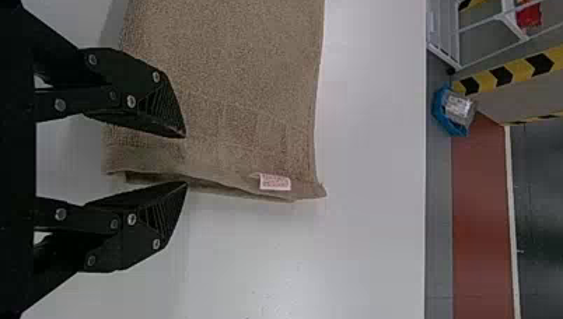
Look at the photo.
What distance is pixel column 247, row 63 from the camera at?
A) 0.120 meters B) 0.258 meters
B) 0.258 meters
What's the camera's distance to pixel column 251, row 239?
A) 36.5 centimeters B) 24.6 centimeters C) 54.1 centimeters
B) 24.6 centimeters
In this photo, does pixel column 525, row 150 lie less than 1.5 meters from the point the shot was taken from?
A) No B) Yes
A) No
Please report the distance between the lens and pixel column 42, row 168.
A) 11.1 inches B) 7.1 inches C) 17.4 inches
B) 7.1 inches
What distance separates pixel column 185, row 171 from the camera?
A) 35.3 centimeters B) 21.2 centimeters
B) 21.2 centimeters
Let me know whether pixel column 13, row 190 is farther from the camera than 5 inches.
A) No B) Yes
A) No
